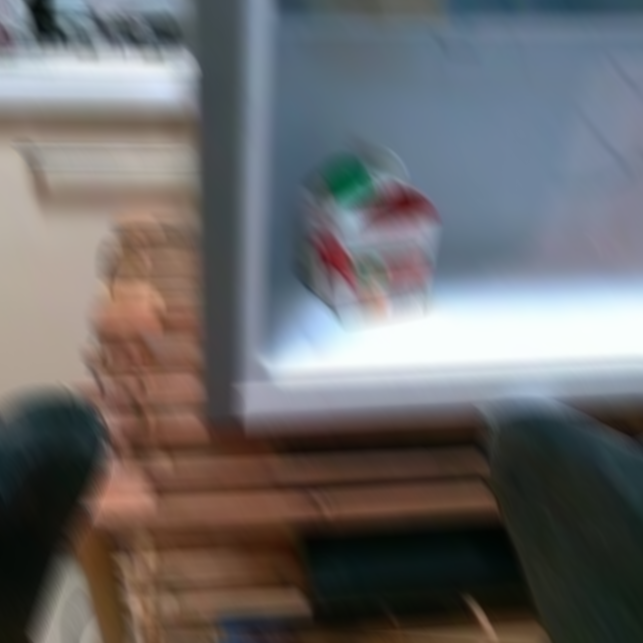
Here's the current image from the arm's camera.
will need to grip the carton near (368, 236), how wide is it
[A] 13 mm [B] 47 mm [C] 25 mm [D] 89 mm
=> [D] 89 mm
